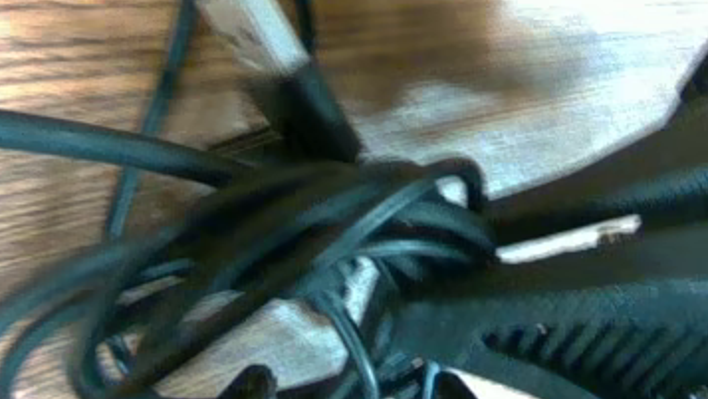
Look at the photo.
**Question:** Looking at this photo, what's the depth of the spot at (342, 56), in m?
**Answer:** 0.142 m

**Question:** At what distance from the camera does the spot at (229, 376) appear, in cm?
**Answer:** 17.0 cm

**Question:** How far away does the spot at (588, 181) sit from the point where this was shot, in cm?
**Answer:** 11.0 cm

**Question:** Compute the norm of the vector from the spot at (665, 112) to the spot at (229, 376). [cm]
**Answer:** 18.1 cm

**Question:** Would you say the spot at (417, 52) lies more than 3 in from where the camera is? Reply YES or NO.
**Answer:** YES

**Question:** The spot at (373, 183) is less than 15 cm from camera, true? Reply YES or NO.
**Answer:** YES

